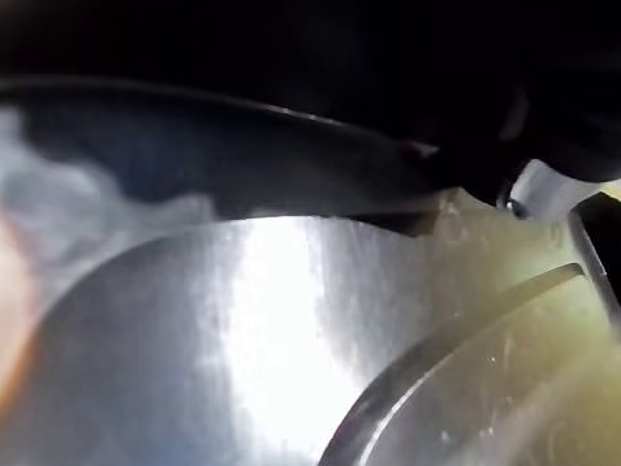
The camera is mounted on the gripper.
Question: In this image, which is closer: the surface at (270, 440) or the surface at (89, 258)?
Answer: surface at (89, 258)

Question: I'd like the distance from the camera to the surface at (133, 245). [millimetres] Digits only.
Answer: 80

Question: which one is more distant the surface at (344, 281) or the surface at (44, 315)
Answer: surface at (344, 281)

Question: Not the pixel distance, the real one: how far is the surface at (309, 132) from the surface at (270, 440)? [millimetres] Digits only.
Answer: 81

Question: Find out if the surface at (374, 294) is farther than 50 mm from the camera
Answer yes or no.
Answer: Yes.

